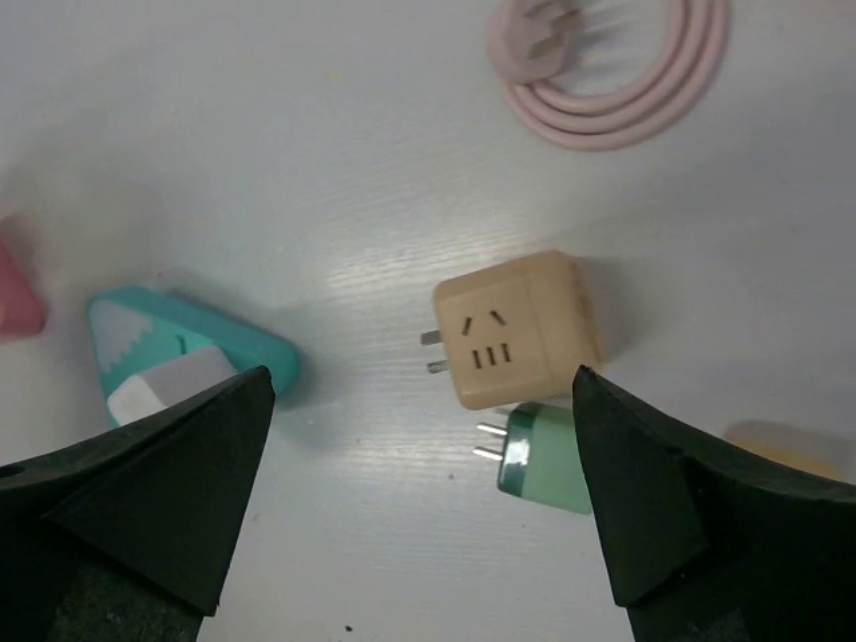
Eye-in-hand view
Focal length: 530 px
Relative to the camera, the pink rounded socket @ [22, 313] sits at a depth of 41cm.
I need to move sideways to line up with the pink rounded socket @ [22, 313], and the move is 32cm to the left.
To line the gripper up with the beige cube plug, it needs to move 4cm to the right.
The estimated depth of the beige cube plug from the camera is 21cm.
